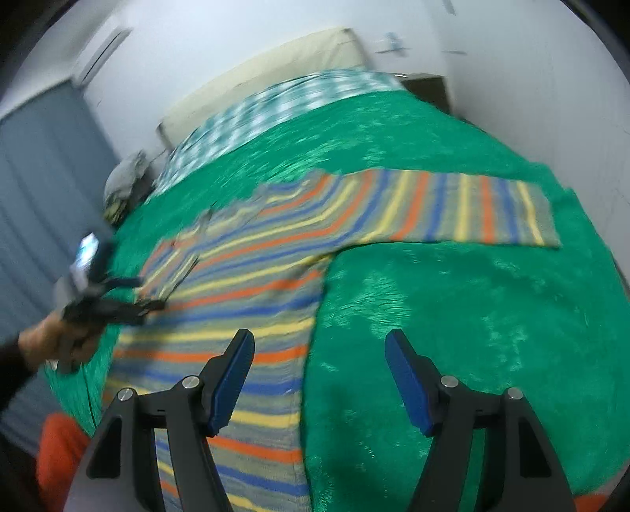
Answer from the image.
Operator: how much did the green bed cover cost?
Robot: Can't tell the price of the green cover from a photo.
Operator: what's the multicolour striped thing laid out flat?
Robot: a long-sleeved striped top
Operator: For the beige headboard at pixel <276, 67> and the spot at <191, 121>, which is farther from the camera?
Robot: Looks like the spot at <191, 121>.
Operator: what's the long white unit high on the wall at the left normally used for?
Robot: It looks like an air conditioner, which is used to cool a room.
